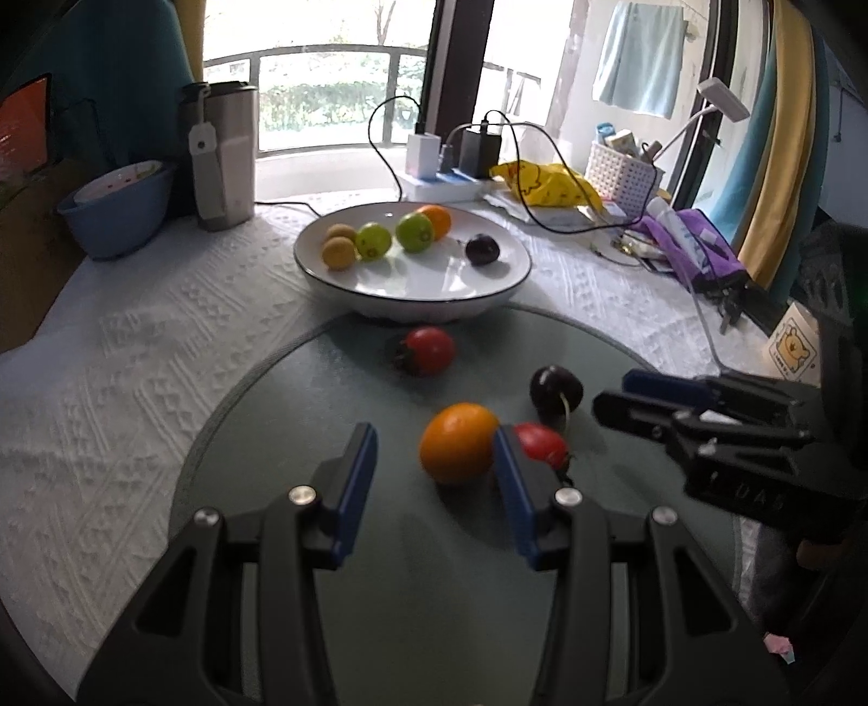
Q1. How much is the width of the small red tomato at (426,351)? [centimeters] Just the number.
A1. 2.7

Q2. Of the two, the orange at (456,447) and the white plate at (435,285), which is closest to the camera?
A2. orange

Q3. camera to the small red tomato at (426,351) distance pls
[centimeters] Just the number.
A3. 16.4

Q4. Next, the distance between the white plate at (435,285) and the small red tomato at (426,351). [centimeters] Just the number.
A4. 8.6

